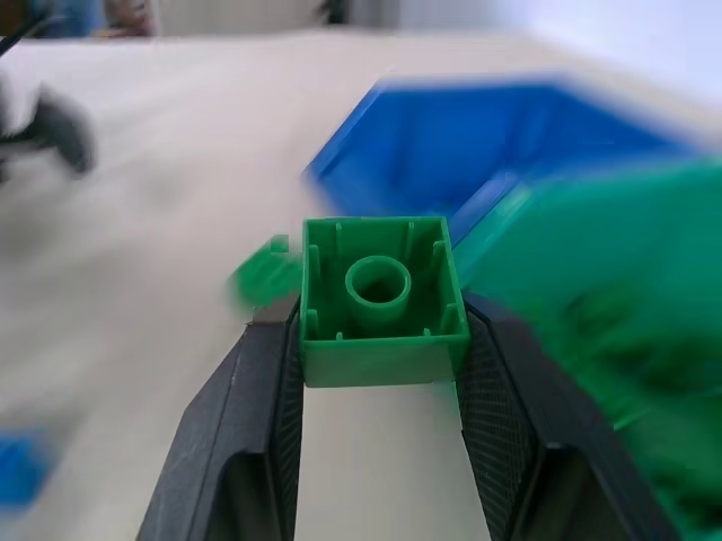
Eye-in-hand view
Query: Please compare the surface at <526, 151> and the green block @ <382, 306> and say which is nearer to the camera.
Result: The green block @ <382, 306>.
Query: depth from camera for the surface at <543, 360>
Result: 6.8 cm.
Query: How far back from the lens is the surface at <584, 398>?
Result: 6.3 cm.
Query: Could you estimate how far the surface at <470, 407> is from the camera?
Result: 8.0 cm.
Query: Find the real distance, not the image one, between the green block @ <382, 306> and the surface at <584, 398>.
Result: 3.8 cm.
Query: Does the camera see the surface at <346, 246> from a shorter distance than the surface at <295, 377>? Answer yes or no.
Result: No.
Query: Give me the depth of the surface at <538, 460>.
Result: 5.7 cm.
